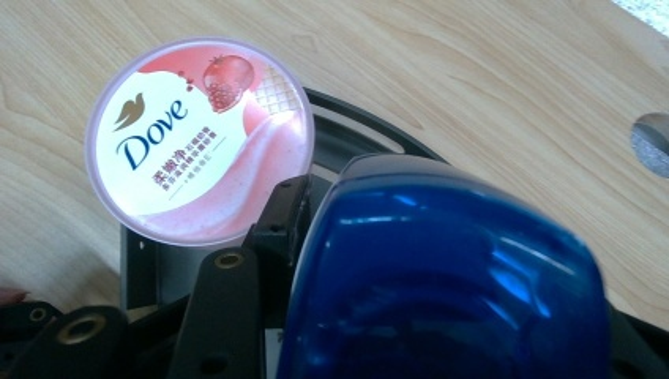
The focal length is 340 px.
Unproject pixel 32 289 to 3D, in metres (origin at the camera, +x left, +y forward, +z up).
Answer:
(0.171, 0.193, -0.056)

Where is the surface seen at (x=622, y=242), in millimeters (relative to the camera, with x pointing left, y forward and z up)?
(-189, 222, -34)

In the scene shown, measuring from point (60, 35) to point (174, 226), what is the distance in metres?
0.20

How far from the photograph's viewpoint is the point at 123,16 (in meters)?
0.24

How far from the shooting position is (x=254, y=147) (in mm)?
146

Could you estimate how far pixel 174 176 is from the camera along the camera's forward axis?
0.14 metres

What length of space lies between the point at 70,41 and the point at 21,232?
13.1 cm

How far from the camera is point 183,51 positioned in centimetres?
15.6

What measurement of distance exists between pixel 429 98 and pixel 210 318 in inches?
8.65

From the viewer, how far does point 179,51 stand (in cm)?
15.6

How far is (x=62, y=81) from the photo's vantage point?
8.86 inches

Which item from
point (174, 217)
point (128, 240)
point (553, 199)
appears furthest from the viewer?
point (553, 199)

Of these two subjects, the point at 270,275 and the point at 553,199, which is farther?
the point at 553,199

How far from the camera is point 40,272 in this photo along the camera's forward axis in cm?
19.6

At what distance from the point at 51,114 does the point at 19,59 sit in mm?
47

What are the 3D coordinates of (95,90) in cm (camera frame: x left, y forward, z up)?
(15.8, 22.5, 6.6)

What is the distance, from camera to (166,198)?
139 millimetres

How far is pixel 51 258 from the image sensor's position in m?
0.20

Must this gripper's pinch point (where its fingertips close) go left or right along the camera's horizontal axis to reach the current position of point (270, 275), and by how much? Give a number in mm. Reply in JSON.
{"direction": "left", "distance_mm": 24}

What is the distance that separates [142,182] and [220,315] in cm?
10.3

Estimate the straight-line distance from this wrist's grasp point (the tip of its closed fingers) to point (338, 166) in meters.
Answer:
0.11

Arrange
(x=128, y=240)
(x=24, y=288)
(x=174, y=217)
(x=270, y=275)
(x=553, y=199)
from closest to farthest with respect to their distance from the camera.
(x=270, y=275), (x=174, y=217), (x=128, y=240), (x=24, y=288), (x=553, y=199)

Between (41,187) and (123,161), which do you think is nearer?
(123,161)

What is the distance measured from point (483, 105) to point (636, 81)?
4.81 inches

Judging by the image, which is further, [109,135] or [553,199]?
[553,199]

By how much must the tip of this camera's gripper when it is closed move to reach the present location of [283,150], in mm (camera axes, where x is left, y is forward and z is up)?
(30, 34, 25)

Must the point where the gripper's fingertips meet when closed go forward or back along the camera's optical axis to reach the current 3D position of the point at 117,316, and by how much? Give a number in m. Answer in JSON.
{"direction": "back", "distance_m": 0.053}
